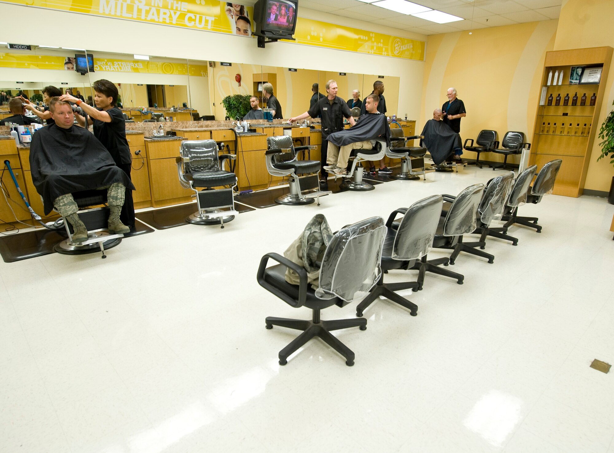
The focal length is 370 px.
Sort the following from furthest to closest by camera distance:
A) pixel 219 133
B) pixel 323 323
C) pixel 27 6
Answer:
pixel 219 133 → pixel 27 6 → pixel 323 323

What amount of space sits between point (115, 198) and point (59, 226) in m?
0.85

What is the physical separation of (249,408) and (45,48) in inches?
170

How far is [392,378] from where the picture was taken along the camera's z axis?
1.79 meters

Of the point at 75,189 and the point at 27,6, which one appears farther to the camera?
the point at 27,6

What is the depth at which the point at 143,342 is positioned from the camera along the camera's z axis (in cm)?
204

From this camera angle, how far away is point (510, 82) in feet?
23.9

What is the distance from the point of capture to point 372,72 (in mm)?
7492

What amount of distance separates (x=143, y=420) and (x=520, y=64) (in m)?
8.33

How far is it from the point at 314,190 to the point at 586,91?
4.22 m

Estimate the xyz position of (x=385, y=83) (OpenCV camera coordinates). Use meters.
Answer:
(1.68, -3.08, 7.93)

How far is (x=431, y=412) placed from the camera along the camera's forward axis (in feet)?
5.23

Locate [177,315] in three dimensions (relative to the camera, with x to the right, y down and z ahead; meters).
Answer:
(-0.81, 0.56, 2.30)

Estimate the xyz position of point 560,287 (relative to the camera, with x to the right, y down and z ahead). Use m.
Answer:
(1.89, 0.45, 2.74)

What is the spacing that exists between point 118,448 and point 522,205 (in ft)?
16.9

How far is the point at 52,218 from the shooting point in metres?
3.90

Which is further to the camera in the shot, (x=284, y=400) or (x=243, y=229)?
(x=243, y=229)

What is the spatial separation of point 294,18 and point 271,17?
414 millimetres

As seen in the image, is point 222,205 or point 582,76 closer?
point 222,205

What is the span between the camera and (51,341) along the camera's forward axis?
6.65ft

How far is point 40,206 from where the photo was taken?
3.85 m

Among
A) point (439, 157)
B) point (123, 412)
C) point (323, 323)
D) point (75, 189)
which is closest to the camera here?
point (123, 412)

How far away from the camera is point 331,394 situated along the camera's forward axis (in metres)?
1.69
